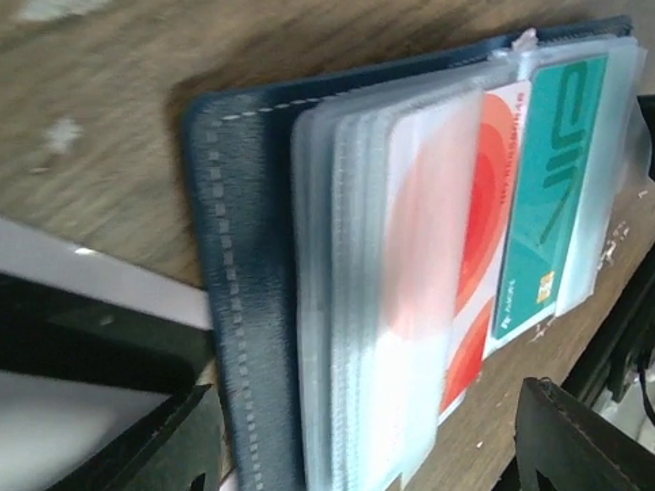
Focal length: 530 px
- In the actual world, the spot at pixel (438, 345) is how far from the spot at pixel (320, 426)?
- ~31mm
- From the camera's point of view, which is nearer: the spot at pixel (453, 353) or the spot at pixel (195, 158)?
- The spot at pixel (195, 158)
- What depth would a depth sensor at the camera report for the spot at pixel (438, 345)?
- ~118mm
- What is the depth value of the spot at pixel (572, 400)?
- ~80mm
